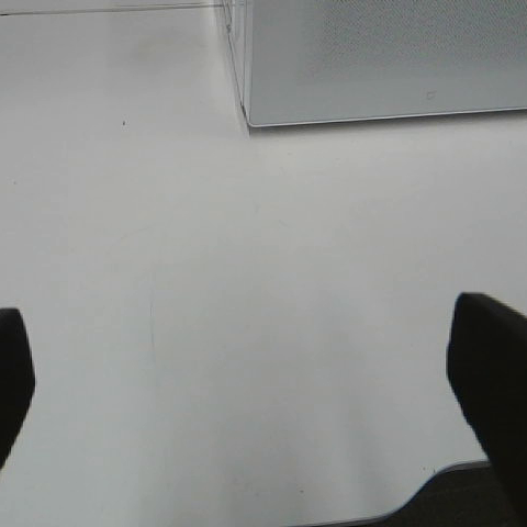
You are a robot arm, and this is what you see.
Q1. Please give the horizontal and the vertical move that line up the jaws with the microwave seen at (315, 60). (in millimetres)
A1. right: 70 mm; up: 50 mm

Q2. Would the microwave remain out ahead of the end effector after it moves 200 mm forward?
A2. yes

